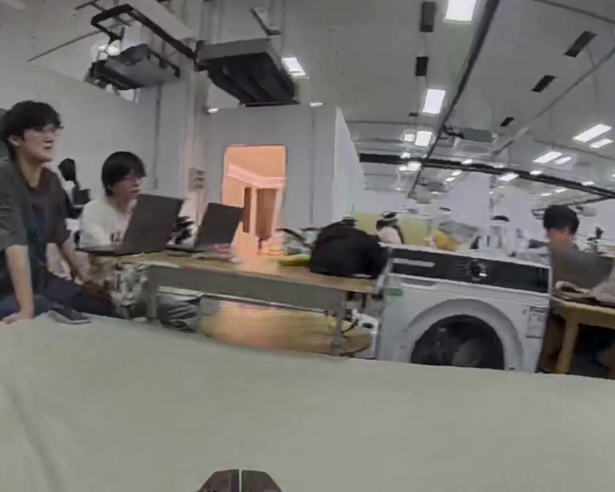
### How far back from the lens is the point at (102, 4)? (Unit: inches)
165.1 in

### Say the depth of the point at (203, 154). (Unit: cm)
633.9 cm

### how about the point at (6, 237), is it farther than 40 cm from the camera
yep

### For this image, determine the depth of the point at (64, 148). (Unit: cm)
438.8 cm

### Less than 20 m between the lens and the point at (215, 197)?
yep

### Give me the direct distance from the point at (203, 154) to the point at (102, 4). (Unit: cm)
307.3 cm

